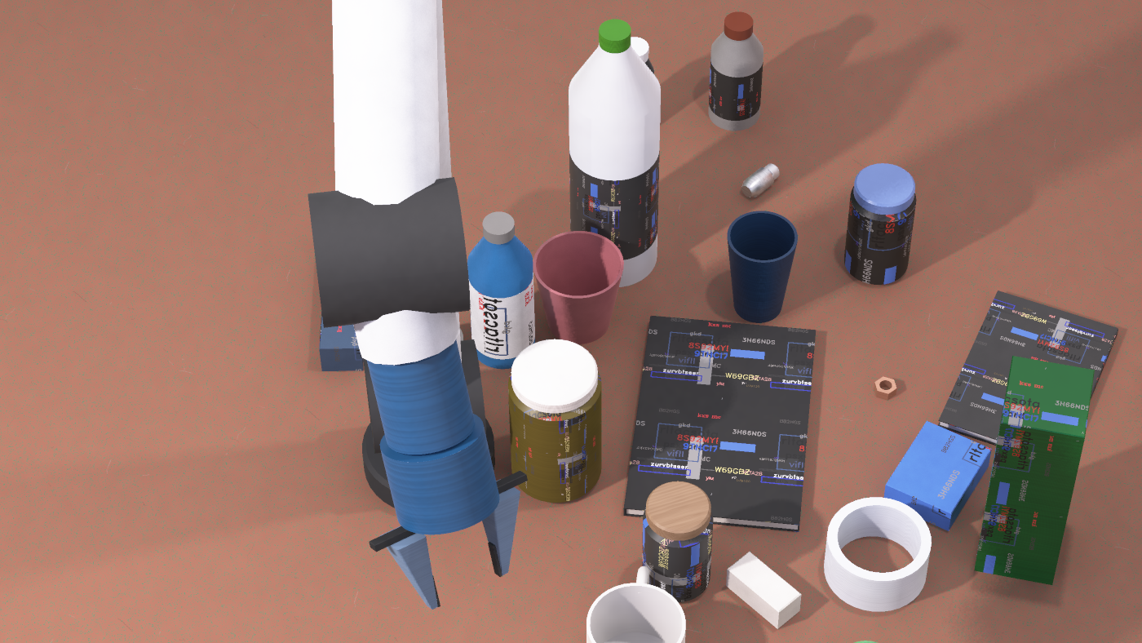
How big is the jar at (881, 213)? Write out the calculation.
Real size: about 12.7 cm
Opposite edges: (874, 284), (886, 163)
Apparent size = sqrt((886 - 874)^2 + (284 - 163)^2) = 122 px
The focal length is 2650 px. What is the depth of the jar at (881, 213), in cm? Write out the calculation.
Distance from the camera = focal length * real size / apparent size = 2650 * 12.7 / 122 = 275.9 cm
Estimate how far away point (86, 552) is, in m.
2.460
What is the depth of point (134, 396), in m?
2.583
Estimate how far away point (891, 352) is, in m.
2.611
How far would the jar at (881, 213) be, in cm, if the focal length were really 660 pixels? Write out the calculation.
Distance from the camera = focal length * real size / apparent size = 660 * 12.7 / 122 = 68.7 cm
